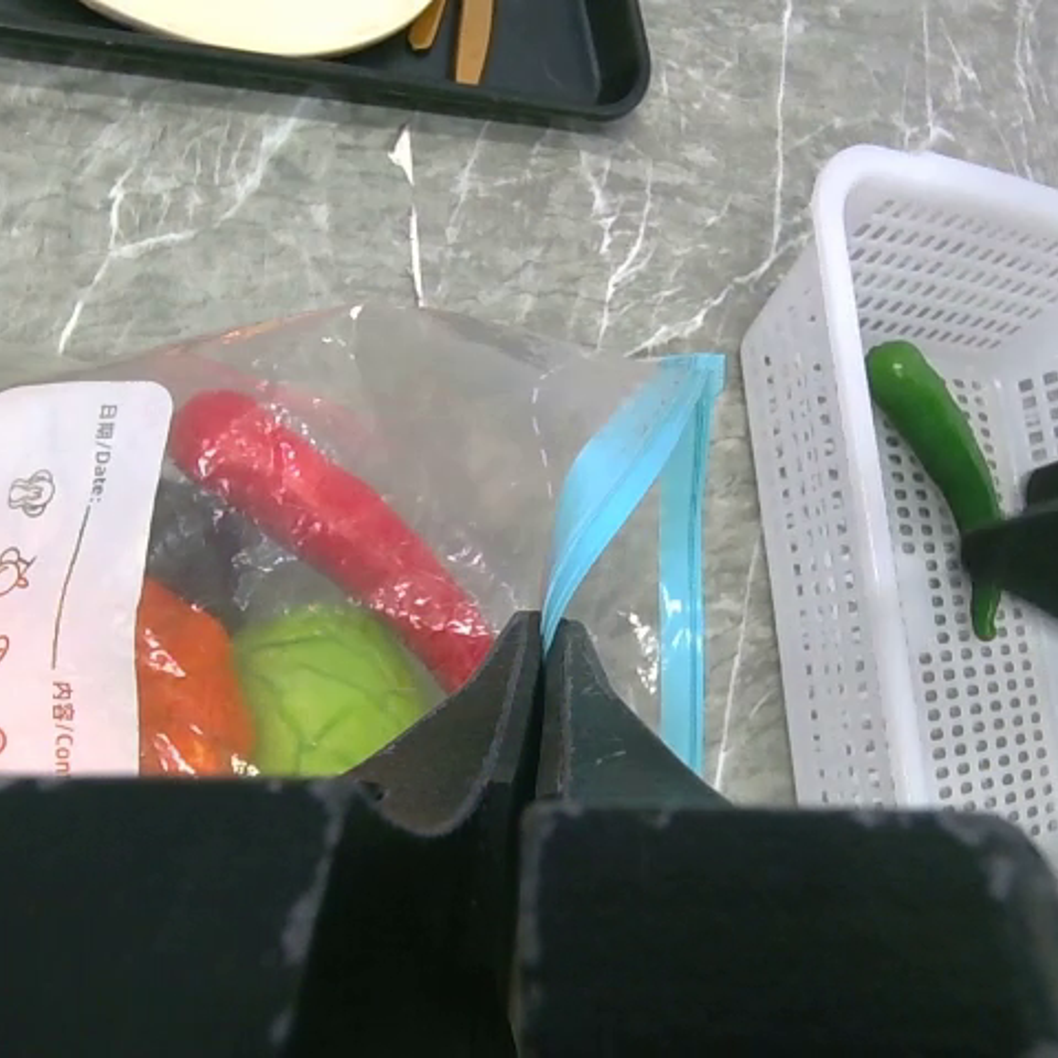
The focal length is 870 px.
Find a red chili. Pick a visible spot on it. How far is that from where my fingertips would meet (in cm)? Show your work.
Where the fingertips would meet: pixel (553, 637), depth ≈ 14.9 cm
Red chili: pixel (230, 446), depth ≈ 24.1 cm
Ahead = object depth - fingertip depth = 24.1 - 14.9 = 9.2 cm
Right of the fingertips ≈ -9.4 cm
Down from the fingertips ≈ -4.2 cm
Total distance = sqrt(ahead^2 + right^2 + down^2) = sqrt(9.2^2 + (-9.4)^2 + (-4.2)^2) = 13.8 cm
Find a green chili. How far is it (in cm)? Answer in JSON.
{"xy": [911, 395], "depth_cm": 43.1}
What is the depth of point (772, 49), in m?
0.480
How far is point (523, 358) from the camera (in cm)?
36.4
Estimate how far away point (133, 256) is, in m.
0.301
